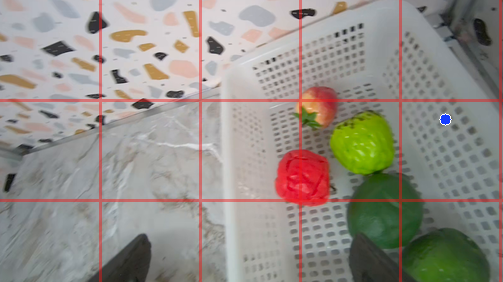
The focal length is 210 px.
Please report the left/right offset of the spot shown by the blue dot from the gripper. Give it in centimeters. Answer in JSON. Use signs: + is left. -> {"left_cm": -20.7}
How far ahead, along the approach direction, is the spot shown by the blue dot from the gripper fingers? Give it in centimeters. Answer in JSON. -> {"value_cm": 13.8}
